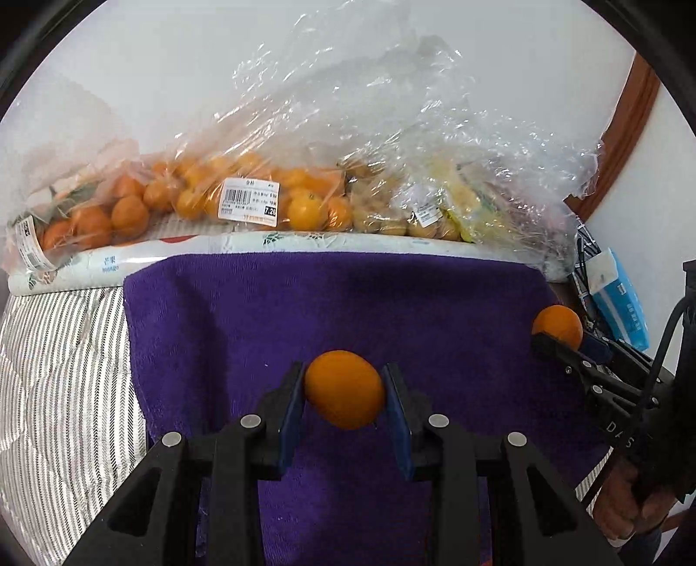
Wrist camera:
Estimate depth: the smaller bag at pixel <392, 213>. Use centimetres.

About 22.2 cm

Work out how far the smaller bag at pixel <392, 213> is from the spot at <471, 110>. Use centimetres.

About 15.4 cm

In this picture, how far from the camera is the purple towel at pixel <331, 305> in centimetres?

About 18.2 cm

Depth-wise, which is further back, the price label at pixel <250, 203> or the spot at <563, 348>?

The price label at pixel <250, 203>

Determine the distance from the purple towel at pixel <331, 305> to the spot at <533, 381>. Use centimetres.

About 18.7 cm

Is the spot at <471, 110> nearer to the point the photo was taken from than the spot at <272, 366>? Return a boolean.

False

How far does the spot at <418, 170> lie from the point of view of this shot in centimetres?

About 22.0 cm

